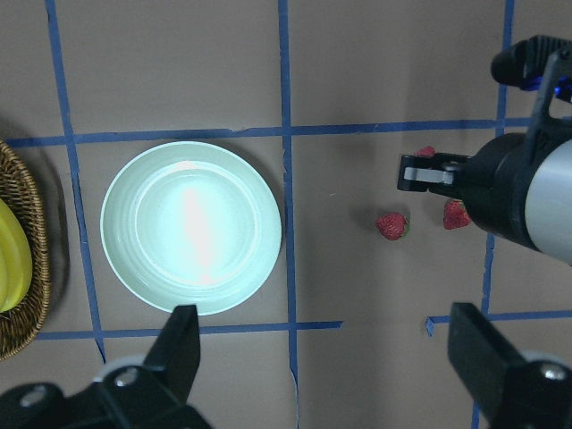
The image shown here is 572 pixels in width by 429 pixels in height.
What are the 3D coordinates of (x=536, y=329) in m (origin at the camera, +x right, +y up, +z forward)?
(0.305, -0.146, 0.522)

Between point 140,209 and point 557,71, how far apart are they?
405 mm

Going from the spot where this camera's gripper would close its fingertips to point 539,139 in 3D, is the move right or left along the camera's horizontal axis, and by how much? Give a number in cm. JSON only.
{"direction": "right", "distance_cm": 12.0}

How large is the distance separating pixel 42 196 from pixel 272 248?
26.6 cm

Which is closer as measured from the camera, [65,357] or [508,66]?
[508,66]

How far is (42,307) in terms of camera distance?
0.457 m

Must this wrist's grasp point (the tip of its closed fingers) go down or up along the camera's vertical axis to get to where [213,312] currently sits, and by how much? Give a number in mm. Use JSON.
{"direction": "down", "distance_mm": 77}

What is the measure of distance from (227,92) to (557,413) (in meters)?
0.424

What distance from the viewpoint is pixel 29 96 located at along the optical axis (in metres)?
0.447

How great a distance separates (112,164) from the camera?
465mm

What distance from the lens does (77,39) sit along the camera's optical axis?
0.436 m

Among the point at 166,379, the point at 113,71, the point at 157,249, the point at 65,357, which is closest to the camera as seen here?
the point at 166,379

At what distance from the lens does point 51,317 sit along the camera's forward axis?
0.504 meters

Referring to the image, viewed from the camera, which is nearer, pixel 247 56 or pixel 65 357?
pixel 247 56

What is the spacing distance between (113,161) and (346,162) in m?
0.259

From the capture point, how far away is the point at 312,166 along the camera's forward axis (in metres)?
0.471

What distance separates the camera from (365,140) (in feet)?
1.530

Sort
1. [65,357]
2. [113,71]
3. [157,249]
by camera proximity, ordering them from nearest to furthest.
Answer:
1. [113,71]
2. [157,249]
3. [65,357]

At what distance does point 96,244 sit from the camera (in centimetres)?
48.4

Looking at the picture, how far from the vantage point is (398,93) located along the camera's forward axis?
456 mm

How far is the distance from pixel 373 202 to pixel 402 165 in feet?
0.550

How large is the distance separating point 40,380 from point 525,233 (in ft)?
1.867

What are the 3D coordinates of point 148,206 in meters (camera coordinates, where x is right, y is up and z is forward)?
(-0.162, 0.007, 0.470)

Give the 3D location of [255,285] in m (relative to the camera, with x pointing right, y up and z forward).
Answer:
(-0.044, -0.084, 0.484)

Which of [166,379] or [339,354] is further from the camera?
[339,354]

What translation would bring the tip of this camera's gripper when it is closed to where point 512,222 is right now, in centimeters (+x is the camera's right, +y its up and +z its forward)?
(10.6, 3.4, 6.4)

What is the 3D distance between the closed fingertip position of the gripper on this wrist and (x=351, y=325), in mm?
374
